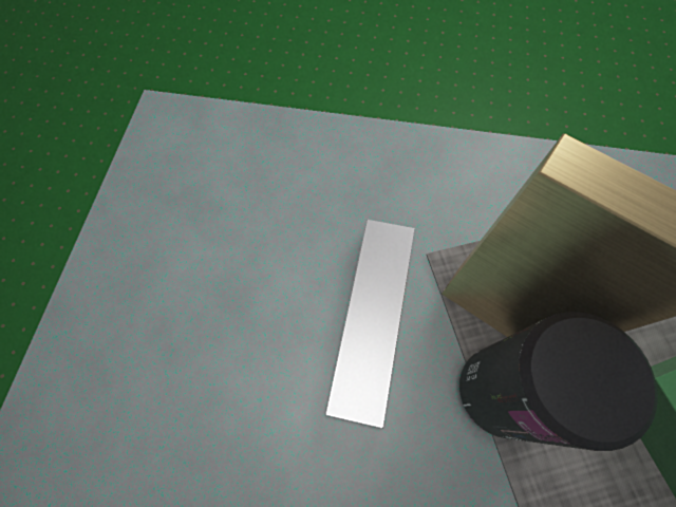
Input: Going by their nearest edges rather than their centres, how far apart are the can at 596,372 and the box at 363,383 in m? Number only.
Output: 0.053
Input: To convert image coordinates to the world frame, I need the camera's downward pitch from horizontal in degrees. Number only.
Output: 68
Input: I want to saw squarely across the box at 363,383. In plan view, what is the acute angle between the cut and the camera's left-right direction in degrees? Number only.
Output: 14
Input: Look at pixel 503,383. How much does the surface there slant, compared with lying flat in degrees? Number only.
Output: 90
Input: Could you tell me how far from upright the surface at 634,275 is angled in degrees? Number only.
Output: 0
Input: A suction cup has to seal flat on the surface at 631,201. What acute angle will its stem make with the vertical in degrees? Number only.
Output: 0
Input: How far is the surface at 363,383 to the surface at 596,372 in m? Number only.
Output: 0.148
